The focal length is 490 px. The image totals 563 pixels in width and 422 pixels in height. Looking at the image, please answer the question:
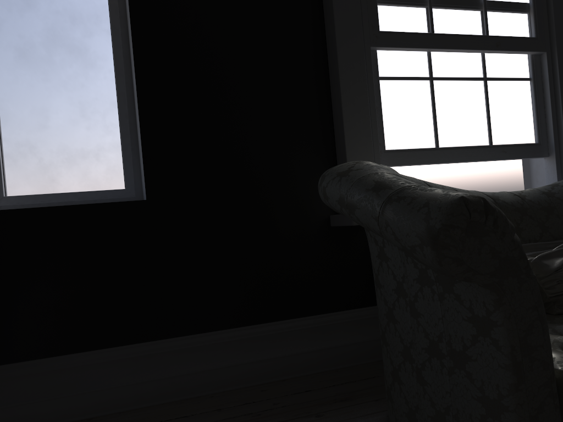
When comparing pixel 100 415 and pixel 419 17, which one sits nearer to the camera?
pixel 100 415

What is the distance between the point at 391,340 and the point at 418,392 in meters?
0.24

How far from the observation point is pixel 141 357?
2561 millimetres

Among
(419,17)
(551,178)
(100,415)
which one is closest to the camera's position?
(100,415)

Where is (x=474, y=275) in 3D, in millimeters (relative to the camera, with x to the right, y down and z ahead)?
(507, 144, 1278)

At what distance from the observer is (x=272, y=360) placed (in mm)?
2772

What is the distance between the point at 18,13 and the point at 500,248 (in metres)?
2.81

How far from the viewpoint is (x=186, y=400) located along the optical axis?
2589 mm

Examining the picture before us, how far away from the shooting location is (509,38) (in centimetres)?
326

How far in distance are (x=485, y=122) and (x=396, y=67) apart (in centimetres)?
74

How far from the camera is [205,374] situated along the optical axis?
265cm

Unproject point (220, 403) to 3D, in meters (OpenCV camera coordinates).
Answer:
(-0.31, 0.94, 2.51)

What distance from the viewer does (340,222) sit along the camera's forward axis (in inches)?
111

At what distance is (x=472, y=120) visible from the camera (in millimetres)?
3248

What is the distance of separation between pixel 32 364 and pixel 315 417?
1.42 m

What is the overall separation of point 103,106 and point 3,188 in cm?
72

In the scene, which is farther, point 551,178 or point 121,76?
point 551,178

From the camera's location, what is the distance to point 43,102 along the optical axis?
2.77 meters

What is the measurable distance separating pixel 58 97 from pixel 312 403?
7.18 ft

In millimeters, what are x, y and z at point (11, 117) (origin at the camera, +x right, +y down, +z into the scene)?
(-1505, -575, 2721)

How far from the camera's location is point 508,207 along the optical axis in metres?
2.55

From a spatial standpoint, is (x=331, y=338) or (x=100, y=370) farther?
(x=331, y=338)

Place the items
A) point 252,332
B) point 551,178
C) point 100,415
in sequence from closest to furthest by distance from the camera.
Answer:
point 100,415 → point 252,332 → point 551,178
